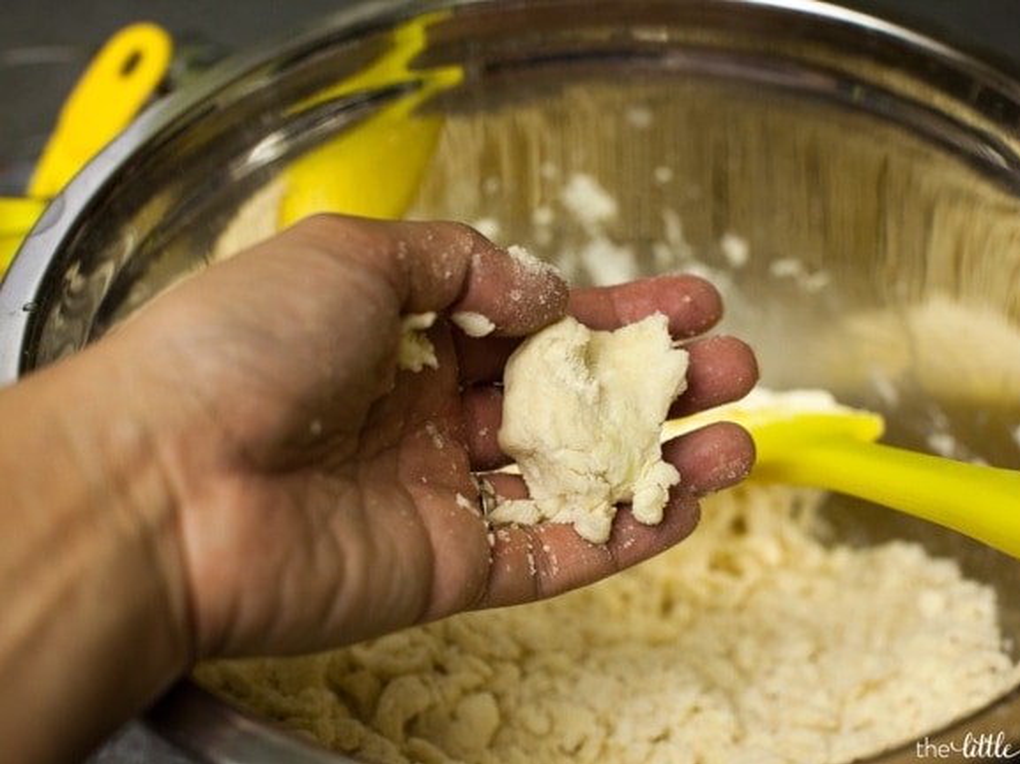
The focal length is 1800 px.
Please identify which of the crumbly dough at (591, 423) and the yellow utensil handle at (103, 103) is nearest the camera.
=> crumbly dough
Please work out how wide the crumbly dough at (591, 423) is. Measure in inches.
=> 2.2
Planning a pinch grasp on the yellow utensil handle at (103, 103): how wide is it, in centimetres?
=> 2.5
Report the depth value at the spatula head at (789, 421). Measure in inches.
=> 23.9
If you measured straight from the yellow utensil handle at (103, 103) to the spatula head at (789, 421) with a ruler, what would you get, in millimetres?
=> 295
